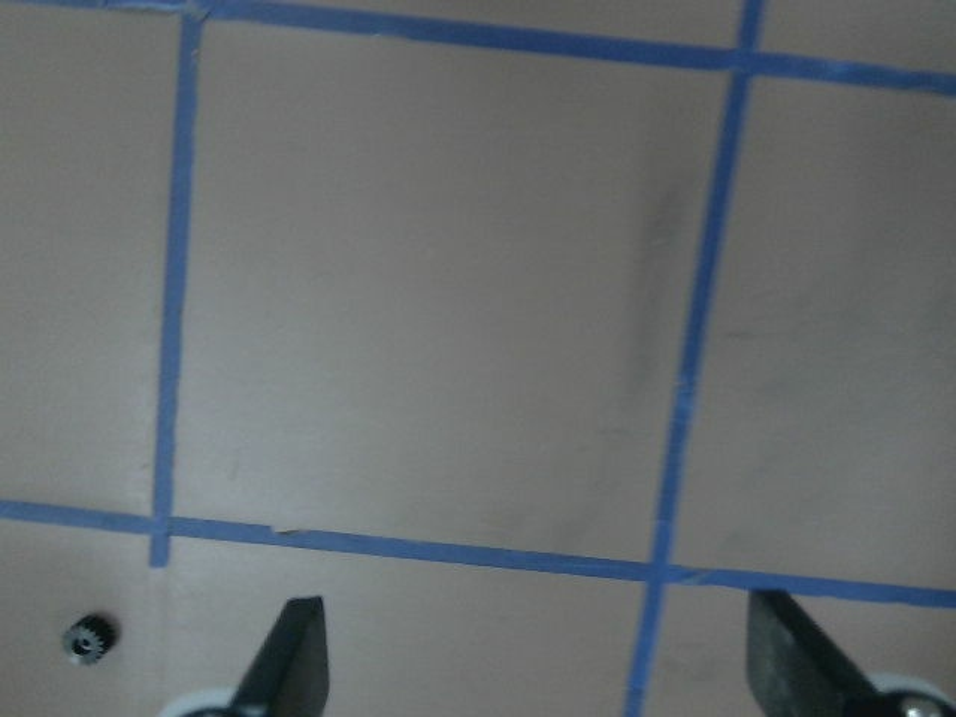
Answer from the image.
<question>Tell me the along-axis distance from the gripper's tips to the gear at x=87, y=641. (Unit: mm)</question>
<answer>Roughly 198 millimeters.</answer>
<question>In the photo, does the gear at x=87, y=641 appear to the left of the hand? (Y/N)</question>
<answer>Y</answer>
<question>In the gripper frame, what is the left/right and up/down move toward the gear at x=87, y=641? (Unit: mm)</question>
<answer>Left by 224 millimeters; down by 117 millimeters.</answer>
